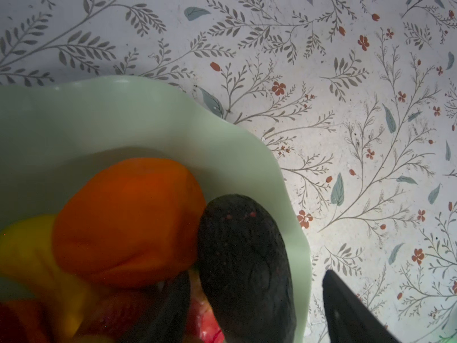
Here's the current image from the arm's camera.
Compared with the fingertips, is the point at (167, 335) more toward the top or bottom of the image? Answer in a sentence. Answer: The point at (167, 335) is closer to the bottom edge than the fingertips.
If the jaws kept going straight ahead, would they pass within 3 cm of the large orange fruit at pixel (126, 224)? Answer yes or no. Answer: No.
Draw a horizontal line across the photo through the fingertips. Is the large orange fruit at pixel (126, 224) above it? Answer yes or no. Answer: Yes.
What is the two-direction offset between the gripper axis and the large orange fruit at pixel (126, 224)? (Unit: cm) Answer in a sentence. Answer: To line the gripper up with the large orange fruit at pixel (126, 224) in its own frame, it should move 6.0 cm to the left and 2.6 cm up.
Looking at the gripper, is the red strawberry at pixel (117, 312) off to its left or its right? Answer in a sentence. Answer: To center on the red strawberry at pixel (117, 312), the arm must translate left.
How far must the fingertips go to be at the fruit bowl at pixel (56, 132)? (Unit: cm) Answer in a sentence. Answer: The fruit bowl at pixel (56, 132) is located 13.1 cm from the end effector's fingertips.
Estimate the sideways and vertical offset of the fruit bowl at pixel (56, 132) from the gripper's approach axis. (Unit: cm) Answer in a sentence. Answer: The alignment correction needed for the fruit bowl at pixel (56, 132) in the gripper frame is 10.9 cm to the left and 5.8 cm up.
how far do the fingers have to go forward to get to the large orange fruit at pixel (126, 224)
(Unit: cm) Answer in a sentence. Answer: The axial distance from the jaws to the large orange fruit at pixel (126, 224) is 1.0 cm.
